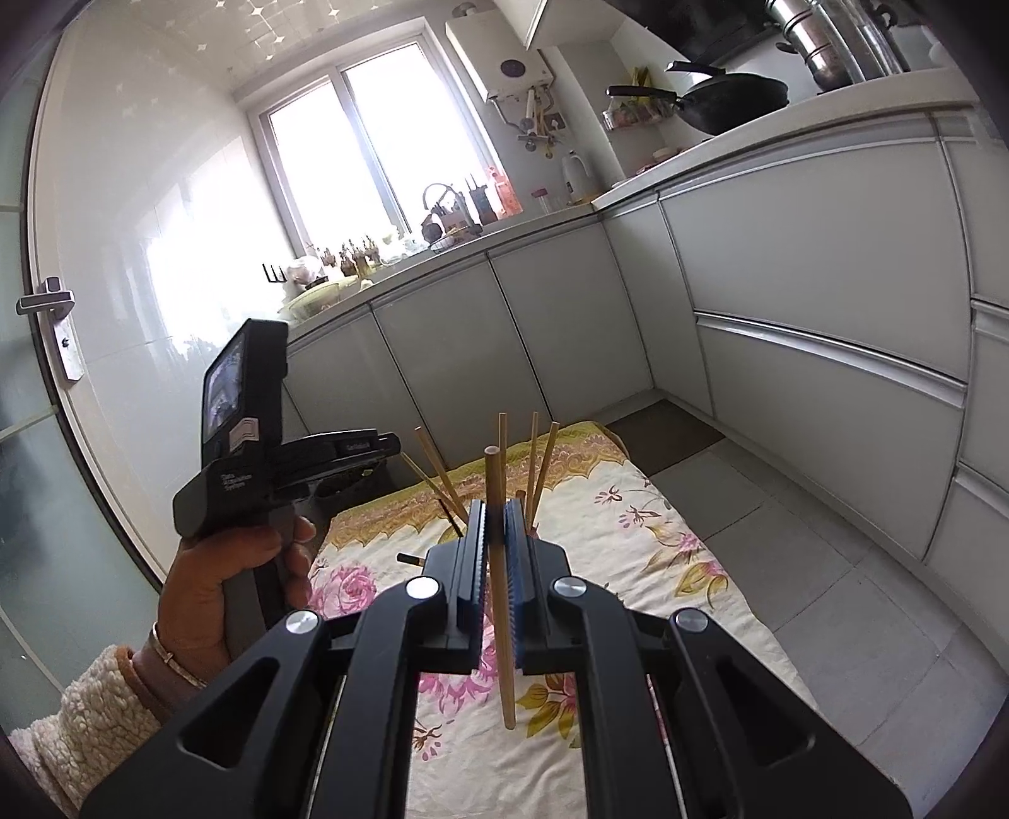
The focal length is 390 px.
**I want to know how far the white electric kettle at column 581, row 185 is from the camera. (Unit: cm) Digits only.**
145.2

